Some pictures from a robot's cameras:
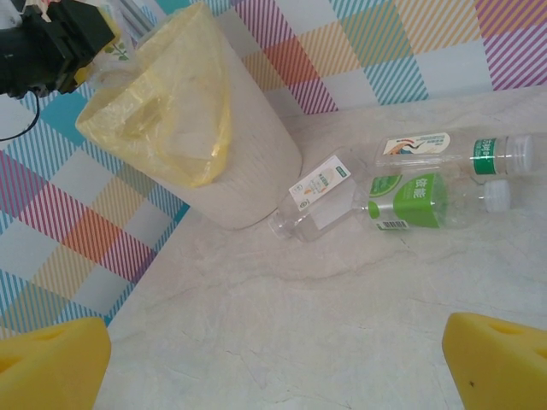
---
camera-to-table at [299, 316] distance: 429 mm
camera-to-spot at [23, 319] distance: 633 mm
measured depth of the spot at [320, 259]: 465 mm
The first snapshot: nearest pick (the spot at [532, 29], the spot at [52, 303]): the spot at [532, 29]
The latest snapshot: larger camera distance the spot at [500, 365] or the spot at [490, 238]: the spot at [490, 238]
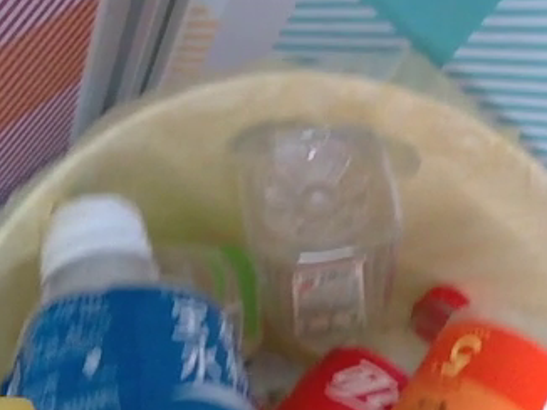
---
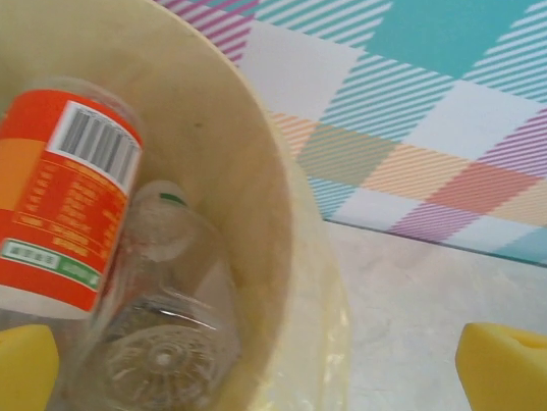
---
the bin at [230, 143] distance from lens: 209 mm
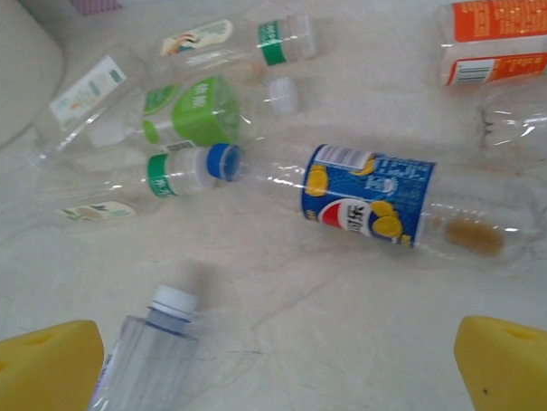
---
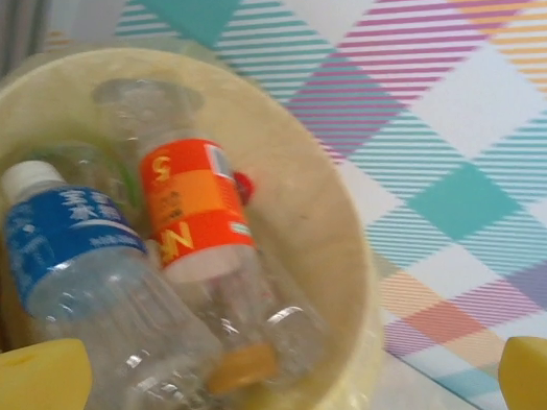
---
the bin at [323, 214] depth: 349 mm
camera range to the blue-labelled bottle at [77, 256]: 195 mm
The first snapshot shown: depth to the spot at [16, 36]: 330 mm
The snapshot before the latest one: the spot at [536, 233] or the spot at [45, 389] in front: the spot at [45, 389]
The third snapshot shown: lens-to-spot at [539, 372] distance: 71 mm
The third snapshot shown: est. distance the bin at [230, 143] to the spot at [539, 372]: 166 mm
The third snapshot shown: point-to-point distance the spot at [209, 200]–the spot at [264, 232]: 72 mm
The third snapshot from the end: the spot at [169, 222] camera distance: 196 mm
